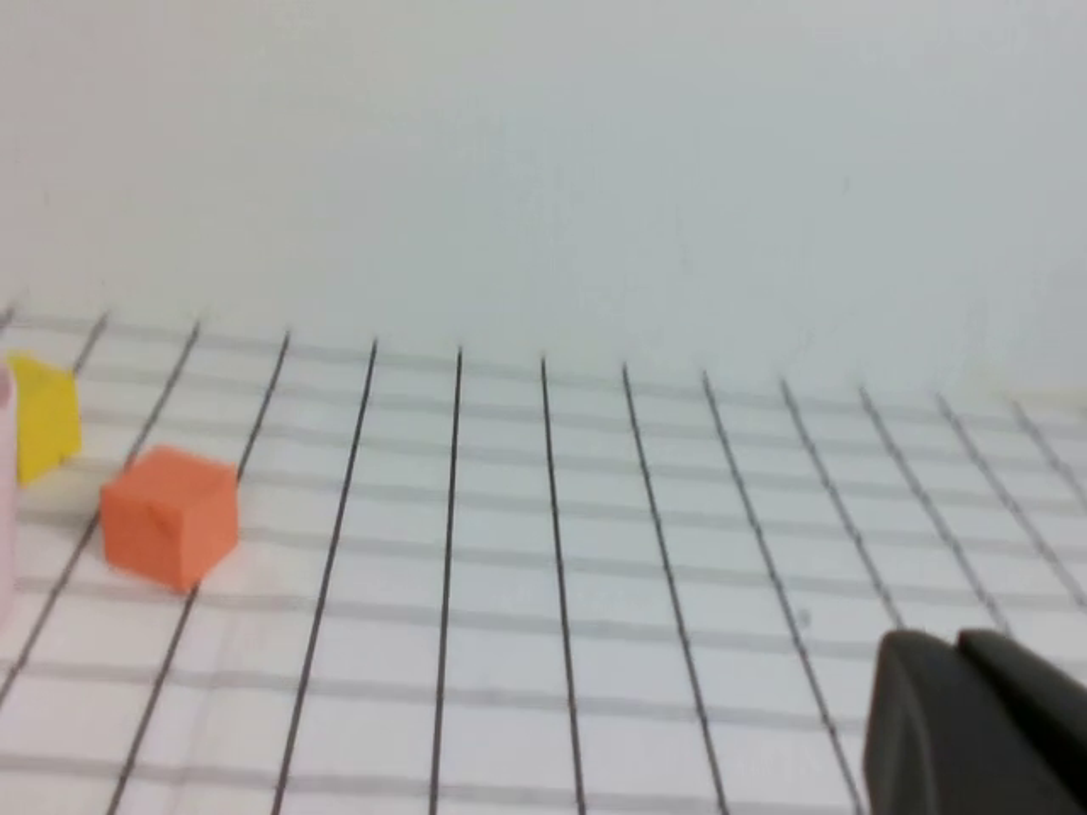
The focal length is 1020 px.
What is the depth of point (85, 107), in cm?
49.2
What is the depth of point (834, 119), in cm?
51.3
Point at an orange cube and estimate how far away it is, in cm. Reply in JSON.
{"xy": [172, 505], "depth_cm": 36.0}
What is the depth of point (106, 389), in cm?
47.3
